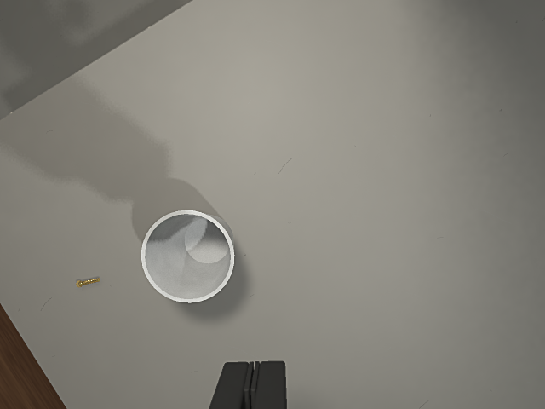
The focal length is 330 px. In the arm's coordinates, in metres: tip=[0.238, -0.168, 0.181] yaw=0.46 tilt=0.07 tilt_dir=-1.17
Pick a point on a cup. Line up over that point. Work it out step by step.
Cup: pixel (188, 256)
Where the gripper would land: (269, 269)
Offset right in the image ≈ -0.082 m
Offset up in the image ≈ 0.018 m
Image right, in the arm's axes = (cos(yaw), sin(yaw)) = (cos(0.46), sin(0.46)) = (0.896, 0.444)
Image up, in the arm's axes = (-sin(yaw), cos(yaw)) = (-0.444, 0.896)
Move = offset right × image right + offset up × image up = -0.082 × (0.896, 0.444) + 0.018 × (-0.444, 0.896) = (-0.081, -0.020) m
Target = tip + move = (0.238, -0.168) + (-0.081, -0.020) = (0.157, -0.188) m
Distance to move = √((-0.081)² + (-0.020)²) = 0.083 m
Lined up already (within 0.02 m)? 0.083 ≥ 0.02, so no
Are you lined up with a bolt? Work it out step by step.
Bolt: pixel (87, 282)
Where the gripper would land: (269, 269)
Offset right in the image ≈ -0.192 m
Offset up in the image ≈ -0.007 m
Image right, in the arm's axes = (cos(yaw), sin(yaw)) = (cos(0.46), sin(0.46)) = (0.896, 0.444)
Image up, in the arm's axes = (-sin(yaw), cos(yaw)) = (-0.444, 0.896)
Move = offset right × image right + offset up × image up = -0.192 × (0.896, 0.444) + (-0.007) × (-0.444, 0.896) = (-0.169, -0.092) m
Target = tip + move = (0.238, -0.168) + (-0.169, -0.092) = (0.069, -0.260) m
Distance to move = √((-0.169)² + (-0.092)²) = 0.192 m
Lined up (within 0.02 m)? 0.192 ≥ 0.02, so no
